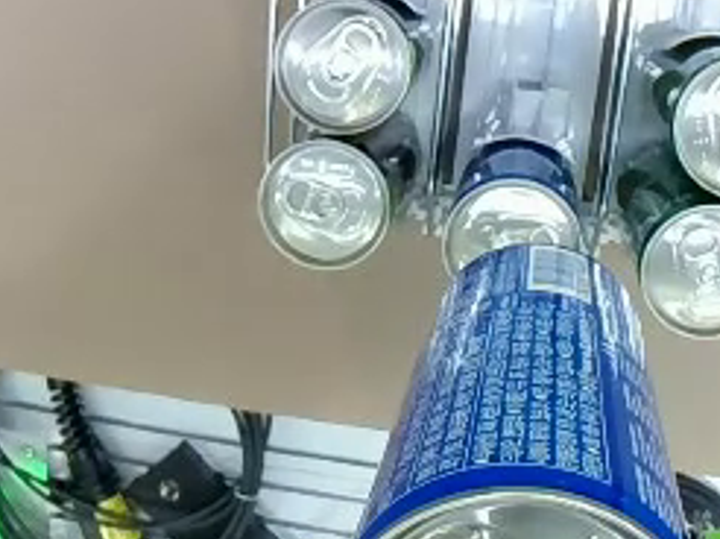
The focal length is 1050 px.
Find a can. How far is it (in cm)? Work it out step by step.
Pixel: (516, 197)
Opposite edges: (450, 212), (574, 186)
Size in pixels = √((574 − 450)² + (212 − 186)²) = 127 px
Actual size ≈ 5.0 cm
Distance from the camera = focal length × actual size / size in pixels = 1050 × 5.0 / 127 = 41.3 cm
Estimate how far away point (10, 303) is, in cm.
56.8
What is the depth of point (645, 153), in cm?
49.3
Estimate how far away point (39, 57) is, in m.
0.517
